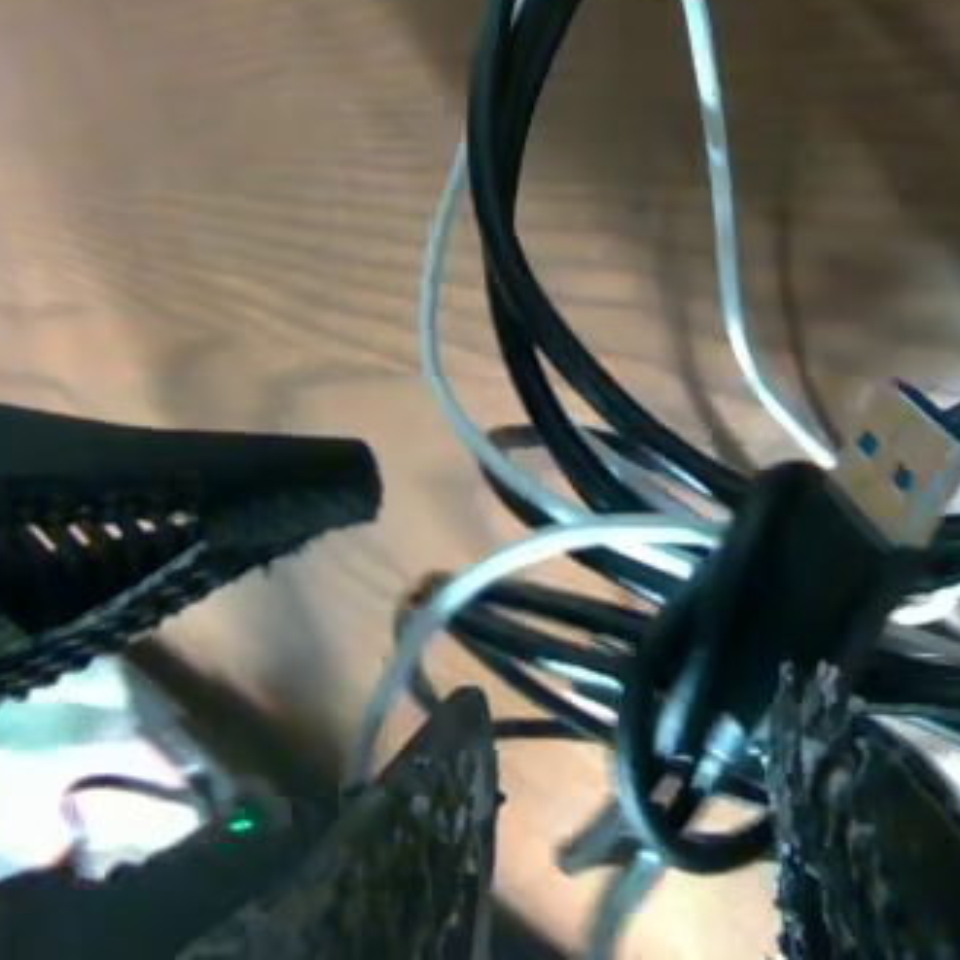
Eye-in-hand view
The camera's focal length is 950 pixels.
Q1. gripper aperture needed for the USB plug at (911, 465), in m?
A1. 0.013

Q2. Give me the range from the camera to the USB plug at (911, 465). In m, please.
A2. 0.098

